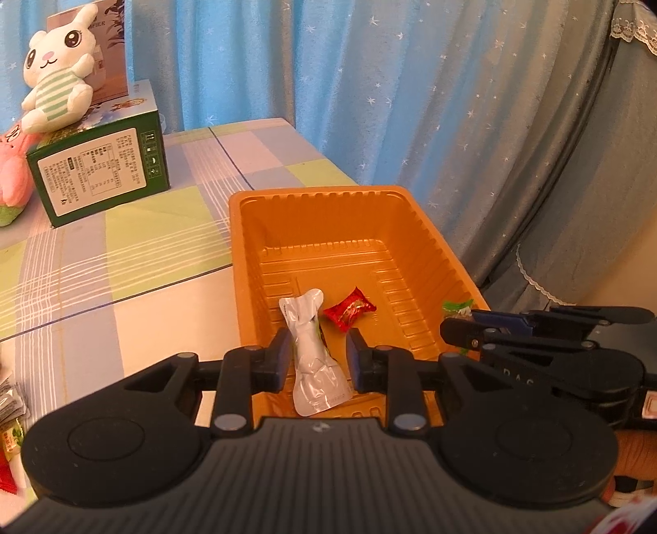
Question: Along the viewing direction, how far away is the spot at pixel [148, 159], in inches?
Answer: It's roughly 14.2 inches from the lens.

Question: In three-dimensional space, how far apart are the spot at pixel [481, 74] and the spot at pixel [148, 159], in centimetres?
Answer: Somewhere around 88.3 centimetres.

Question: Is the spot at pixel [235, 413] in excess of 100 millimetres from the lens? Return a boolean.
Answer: False

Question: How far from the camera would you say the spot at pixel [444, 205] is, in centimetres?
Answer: Depth: 105.1 centimetres.

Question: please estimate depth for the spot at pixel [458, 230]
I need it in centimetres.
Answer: The camera is 108.5 centimetres from the spot at pixel [458, 230].

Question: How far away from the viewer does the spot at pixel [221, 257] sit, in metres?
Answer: Estimated at 0.339 metres.

